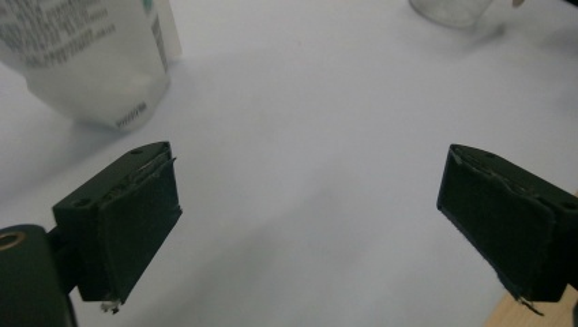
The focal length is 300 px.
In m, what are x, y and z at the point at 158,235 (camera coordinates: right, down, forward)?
(-0.036, 0.020, 0.082)

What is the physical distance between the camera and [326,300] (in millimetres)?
139

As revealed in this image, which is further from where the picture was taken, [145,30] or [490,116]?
[490,116]

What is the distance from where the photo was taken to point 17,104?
0.565ft

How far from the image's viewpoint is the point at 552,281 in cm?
6.4

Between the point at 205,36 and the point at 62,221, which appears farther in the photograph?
the point at 205,36

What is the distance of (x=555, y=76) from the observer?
11.76 inches

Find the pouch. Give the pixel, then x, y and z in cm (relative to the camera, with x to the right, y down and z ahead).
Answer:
(96, 61), at (-9.2, -4.9, 14.0)

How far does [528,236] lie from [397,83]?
203mm

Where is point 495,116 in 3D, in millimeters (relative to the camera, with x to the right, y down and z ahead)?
(172, -39, 244)

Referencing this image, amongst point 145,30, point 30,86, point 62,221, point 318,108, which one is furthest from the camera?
point 318,108

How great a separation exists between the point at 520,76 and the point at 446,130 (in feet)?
0.451

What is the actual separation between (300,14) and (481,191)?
26.0 cm

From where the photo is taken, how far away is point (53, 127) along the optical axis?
16.8 cm

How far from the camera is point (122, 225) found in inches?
2.62

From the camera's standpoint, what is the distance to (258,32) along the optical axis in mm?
255

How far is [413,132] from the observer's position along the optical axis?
0.709 feet

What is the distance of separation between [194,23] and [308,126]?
0.138m
